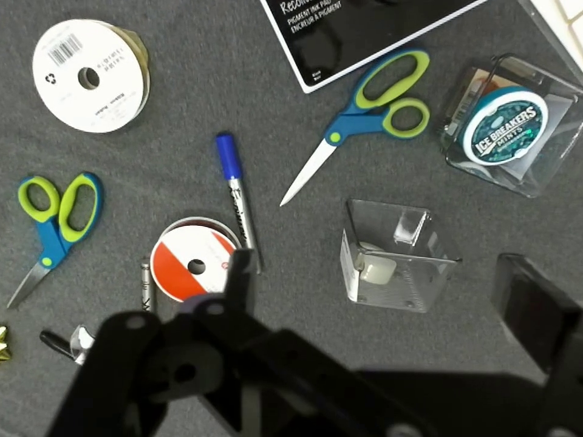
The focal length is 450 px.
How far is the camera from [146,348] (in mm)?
99

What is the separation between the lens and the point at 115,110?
0.423 m

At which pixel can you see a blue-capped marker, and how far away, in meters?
(240,204), 0.472 meters

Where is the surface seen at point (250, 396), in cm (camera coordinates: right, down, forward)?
(-0.9, 3.8, 9.6)

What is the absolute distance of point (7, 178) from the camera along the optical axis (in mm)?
468

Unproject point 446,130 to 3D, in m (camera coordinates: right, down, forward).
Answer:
(0.155, -0.088, 0.444)

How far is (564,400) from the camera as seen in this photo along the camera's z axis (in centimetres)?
7.7

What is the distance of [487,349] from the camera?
58.2cm

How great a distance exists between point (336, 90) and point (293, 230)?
0.522 feet

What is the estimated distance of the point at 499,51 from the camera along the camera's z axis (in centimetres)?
43.0

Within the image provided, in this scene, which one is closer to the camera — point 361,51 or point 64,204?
point 361,51

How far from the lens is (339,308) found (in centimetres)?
54.6

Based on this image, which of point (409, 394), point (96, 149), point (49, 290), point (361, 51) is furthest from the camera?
point (49, 290)

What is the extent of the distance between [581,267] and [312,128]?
0.370m

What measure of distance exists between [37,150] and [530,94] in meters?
0.476

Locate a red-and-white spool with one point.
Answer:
(203,249)

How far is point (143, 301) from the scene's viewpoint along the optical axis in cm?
52.8

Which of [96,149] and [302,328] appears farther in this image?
[302,328]

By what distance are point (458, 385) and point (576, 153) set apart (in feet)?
1.575
